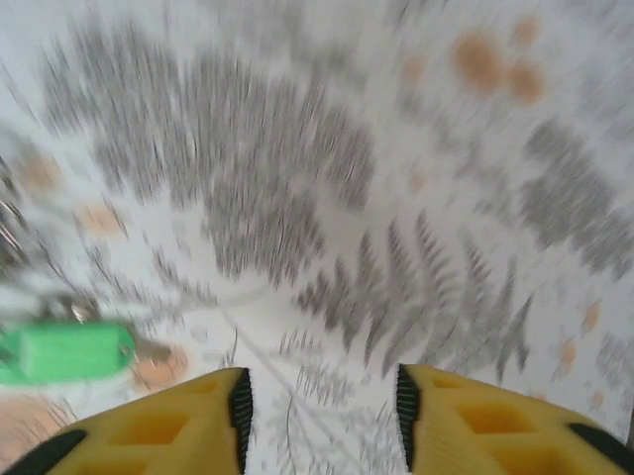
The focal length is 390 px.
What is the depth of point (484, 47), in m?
0.249
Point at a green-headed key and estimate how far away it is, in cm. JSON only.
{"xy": [64, 354], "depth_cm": 14.8}
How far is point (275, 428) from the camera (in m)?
0.179
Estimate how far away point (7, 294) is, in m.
0.146
